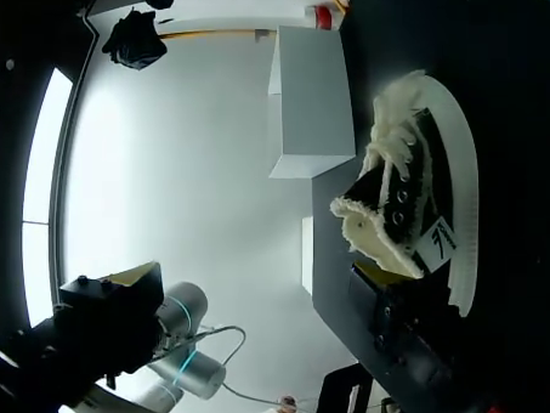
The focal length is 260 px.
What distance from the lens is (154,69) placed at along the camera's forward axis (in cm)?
160.7

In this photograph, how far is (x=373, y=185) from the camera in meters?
0.198

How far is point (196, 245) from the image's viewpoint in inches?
60.96

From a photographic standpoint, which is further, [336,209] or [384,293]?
[336,209]

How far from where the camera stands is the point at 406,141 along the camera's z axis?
7.46 inches

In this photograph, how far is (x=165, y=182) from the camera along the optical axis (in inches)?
61.10

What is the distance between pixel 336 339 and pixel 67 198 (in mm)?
2237

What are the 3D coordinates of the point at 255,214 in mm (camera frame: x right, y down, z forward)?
(-121, 50, 1603)

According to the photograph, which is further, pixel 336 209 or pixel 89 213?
pixel 89 213

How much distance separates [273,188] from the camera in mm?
1626

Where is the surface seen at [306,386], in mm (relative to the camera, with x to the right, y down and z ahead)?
(259, 1368, 1567)

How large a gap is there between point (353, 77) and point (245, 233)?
1278mm

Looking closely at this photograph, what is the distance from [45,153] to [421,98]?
2.081 m

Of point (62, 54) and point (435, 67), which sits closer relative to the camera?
point (435, 67)

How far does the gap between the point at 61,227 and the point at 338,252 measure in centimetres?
197.6

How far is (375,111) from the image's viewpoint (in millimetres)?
211

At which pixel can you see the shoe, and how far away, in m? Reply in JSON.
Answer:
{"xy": [401, 209], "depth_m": 0.176}

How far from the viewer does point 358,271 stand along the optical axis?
4.07 inches
